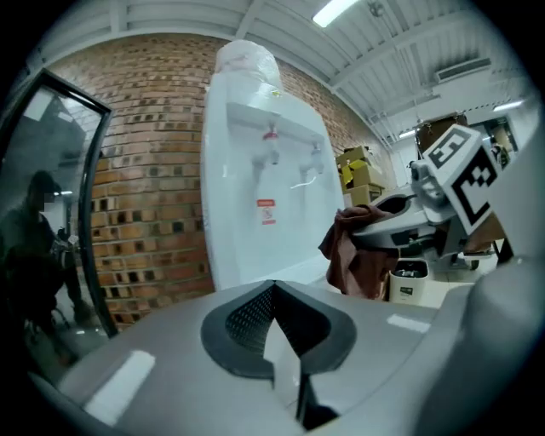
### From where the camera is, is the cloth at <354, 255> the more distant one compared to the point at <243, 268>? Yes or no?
No

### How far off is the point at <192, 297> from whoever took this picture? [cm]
42.8

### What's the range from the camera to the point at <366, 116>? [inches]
86.5

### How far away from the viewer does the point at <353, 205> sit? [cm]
67.3

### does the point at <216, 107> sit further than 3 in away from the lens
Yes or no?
Yes

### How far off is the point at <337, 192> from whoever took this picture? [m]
0.281

